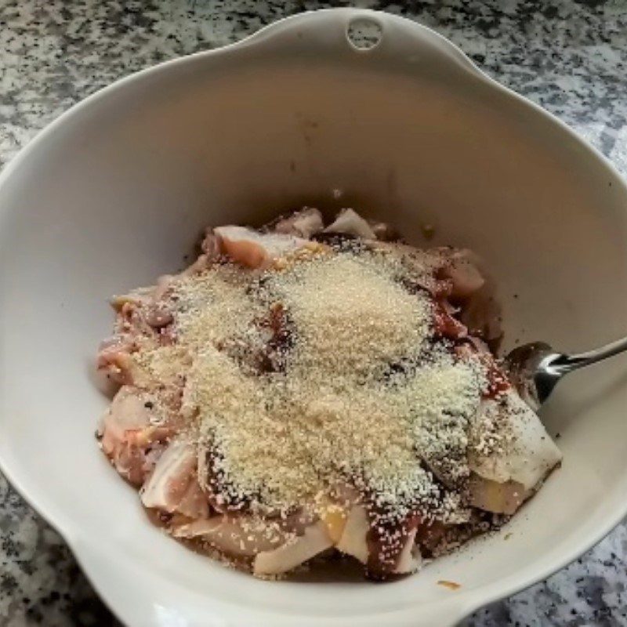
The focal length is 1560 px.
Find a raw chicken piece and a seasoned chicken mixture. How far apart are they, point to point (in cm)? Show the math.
Raw chicken piece: at (509, 455), depth ≈ 56.3 cm
Seasoned chicken mixture: at (320, 400), depth ≈ 56.5 cm
Gap across the image ≈ 7.1 cm
Depth gap = 56.5 − 56.3 = 0.2 cm
Distance = √(gap across the image² + depth gap²) = √(7.1² + 0.2²) = 7.1 cm
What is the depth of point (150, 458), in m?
0.57
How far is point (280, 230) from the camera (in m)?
0.66
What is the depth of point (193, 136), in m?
0.65
